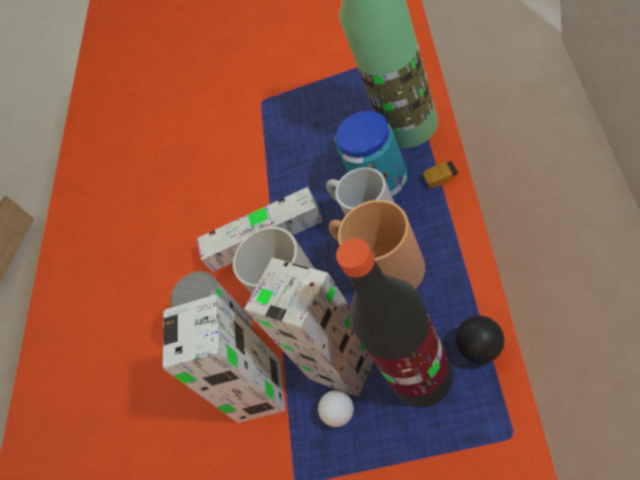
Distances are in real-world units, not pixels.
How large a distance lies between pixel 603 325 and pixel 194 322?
0.982 meters

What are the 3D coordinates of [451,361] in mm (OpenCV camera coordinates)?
(161, 149, 810)

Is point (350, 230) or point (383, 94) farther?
point (383, 94)

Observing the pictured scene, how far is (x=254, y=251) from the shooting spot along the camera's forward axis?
0.899 metres

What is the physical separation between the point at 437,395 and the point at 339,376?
0.384 feet

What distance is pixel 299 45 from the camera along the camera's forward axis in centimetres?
123.4

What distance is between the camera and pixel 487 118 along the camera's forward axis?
1771mm

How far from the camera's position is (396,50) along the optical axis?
0.862m

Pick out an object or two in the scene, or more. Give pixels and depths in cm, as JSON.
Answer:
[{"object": "box", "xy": [222, 359], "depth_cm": 71.0}, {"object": "bottle", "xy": [395, 329], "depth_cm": 63.4}]

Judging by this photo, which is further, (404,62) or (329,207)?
(329,207)

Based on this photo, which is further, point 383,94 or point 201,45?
point 201,45

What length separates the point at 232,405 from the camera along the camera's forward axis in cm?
81.2

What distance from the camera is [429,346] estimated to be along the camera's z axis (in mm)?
689

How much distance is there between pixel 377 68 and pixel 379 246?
0.243 m

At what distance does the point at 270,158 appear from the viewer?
1099 millimetres

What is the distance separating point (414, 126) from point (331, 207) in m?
0.172

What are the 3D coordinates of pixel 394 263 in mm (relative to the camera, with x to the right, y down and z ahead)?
(92, 29, 813)

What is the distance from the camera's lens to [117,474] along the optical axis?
0.878 meters
